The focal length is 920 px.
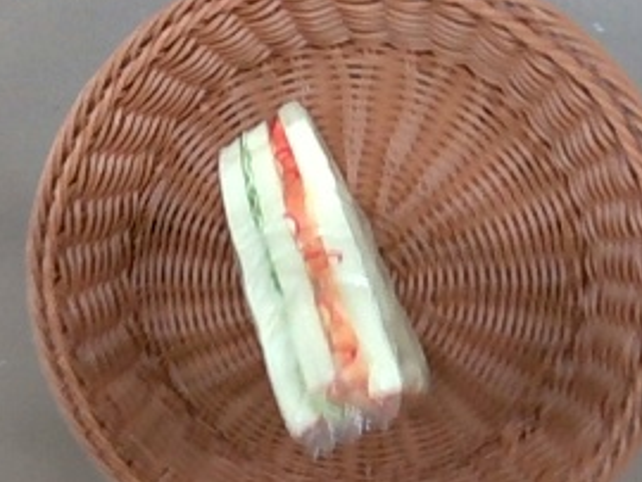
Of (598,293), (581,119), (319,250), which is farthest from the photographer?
(598,293)

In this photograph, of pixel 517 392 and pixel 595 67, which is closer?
pixel 595 67

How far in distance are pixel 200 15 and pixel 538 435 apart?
0.812 feet

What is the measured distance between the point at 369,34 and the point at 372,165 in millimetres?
58

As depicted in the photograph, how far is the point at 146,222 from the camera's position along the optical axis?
17.89 inches

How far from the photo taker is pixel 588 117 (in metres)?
0.398

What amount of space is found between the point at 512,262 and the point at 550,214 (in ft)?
0.092

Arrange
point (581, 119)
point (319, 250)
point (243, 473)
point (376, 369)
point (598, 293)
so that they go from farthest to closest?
point (243, 473), point (598, 293), point (581, 119), point (319, 250), point (376, 369)

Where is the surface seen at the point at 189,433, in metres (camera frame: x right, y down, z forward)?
(-0.068, 0.099, 0.465)

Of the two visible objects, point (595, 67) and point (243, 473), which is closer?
point (595, 67)

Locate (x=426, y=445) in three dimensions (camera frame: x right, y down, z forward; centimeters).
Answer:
(5.3, 10.3, 45.8)

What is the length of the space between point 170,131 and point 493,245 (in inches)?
6.39

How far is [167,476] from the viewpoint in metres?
0.447

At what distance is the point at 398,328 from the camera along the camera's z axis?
1.219ft

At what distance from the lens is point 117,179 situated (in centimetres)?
43.3

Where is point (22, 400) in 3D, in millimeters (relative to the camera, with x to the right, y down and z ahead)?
(-161, 86, 487)

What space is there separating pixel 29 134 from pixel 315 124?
5.73 inches

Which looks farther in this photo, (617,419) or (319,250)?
(617,419)

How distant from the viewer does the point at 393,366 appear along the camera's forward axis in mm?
342

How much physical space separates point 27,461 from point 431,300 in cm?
23.9

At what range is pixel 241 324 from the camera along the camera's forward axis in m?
0.457

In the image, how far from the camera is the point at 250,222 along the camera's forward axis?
39.7 cm

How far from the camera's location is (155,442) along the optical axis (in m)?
0.453
